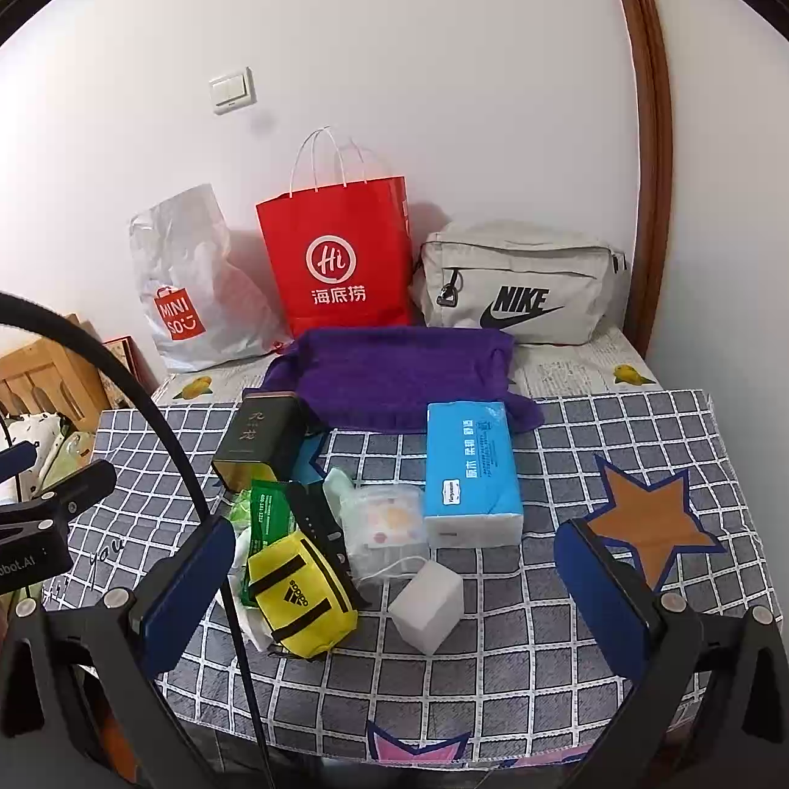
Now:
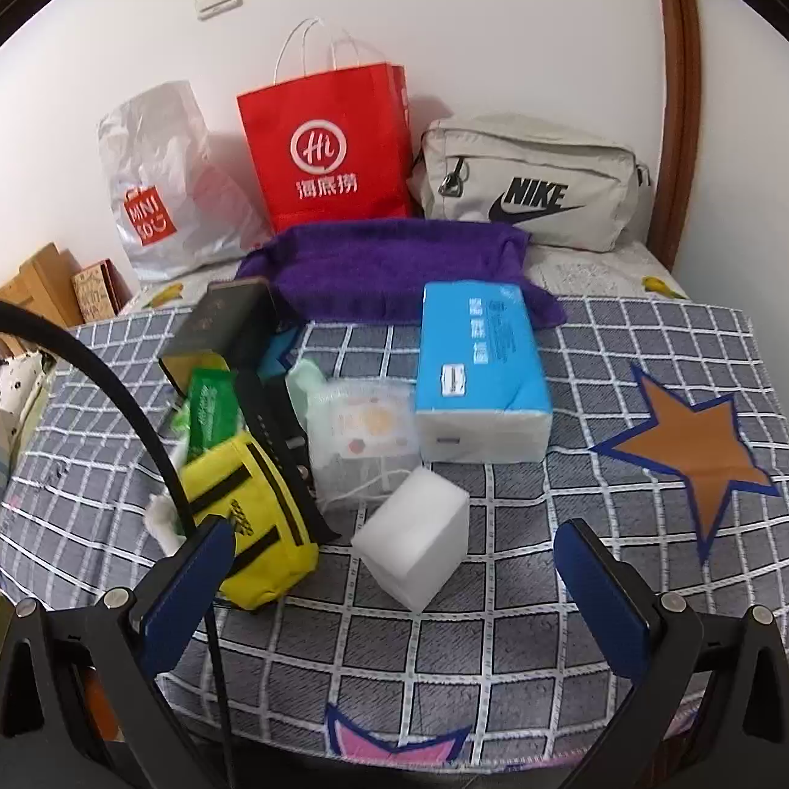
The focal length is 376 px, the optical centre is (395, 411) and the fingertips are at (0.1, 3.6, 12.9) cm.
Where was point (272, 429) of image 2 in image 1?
[318, 527]
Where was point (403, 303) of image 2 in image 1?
[410, 417]
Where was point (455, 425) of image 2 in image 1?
[453, 525]
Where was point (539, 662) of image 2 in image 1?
[516, 685]
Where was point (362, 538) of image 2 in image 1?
[392, 607]
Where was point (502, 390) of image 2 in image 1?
[486, 499]
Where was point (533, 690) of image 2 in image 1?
[513, 705]
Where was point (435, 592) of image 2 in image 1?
[442, 641]
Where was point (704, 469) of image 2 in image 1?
[652, 540]
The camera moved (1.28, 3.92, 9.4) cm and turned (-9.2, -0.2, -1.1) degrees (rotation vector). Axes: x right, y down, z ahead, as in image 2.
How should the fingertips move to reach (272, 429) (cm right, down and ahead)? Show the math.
In image 1: (318, 527)
Lens distortion: small
With the camera's turn undone = (318, 527) rotated by (9.2, 0.2, 1.1) degrees = (320, 462)
Disparity in x = 320 - 272 = 48 px
Pixels from centre = 320 - 395 = -75 px
Depth = (focal length × move right - pixels from centre × move ahead) / disparity = (376 × 1.28 - (-75) × 9.4) / 48 = (481.28 - (-705)) / 48 = 1186.28 / 48 = 24.7 cm
Right of the camera ≈ -8.4 cm
Down from the camera ≈ 1.2 cm
From the fingertips = (right, down, depth) - fingertips = (-8.4, 1.2, 24.7) - (0.1, 3.6, 12.9) = (-8.5, -2.4, 11.8) cm
Between the fingers? no
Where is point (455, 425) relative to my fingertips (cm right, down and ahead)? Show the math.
In image 1: (453, 525)
Lens distortion: too large to triangulate
Estimated depth ≈ 23.2 cm
Right of the camera = (x - centre x) × depth / focal length = (455 - 395) × 23.2 / 376 = 3.7 cm
Down from the camera = (y - centre y) × depth / focal length = (425 - 411) × 23.2 / 376 = 0.9 cm
From the fingertips = (right, down, depth) - fingertips = (3.7, 0.9, 23.2) - (0.1, 3.6, 12.9) = (3.6, -2.7, 10.3) cm
Between the fingers? no
